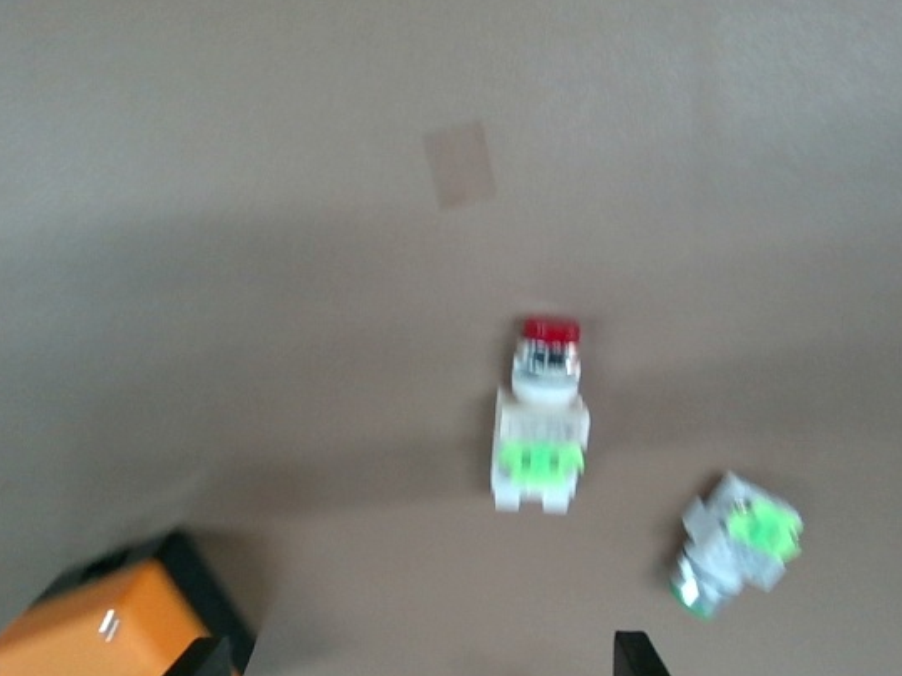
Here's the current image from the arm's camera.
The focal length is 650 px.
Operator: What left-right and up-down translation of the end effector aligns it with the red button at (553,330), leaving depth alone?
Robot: 0.045 metres to the right; 0.083 metres up.
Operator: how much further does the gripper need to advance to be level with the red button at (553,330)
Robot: 0.106 metres.
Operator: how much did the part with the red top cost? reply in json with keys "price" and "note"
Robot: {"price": null, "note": "can't tell the price from a photo"}
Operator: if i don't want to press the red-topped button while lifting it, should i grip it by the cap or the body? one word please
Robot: body
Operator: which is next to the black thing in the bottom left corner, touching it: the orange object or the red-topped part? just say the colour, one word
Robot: orange
